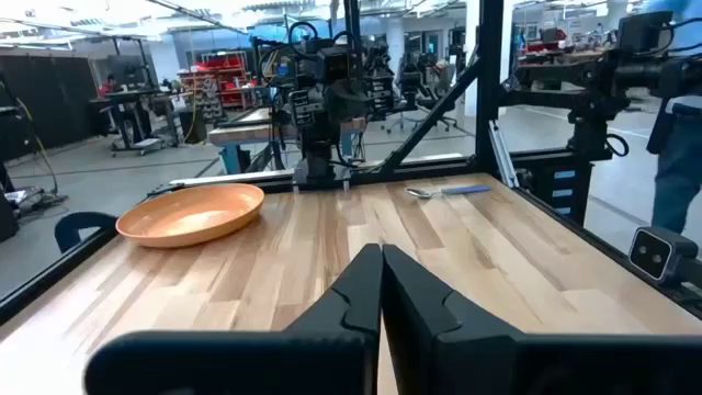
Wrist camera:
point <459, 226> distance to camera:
0.55 m.
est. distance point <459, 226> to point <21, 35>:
6.20 m.
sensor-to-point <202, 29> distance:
4.81 m.
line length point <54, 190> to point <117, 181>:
0.59 m.
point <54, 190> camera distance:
3.78 m.
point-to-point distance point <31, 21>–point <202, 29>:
2.04 m.
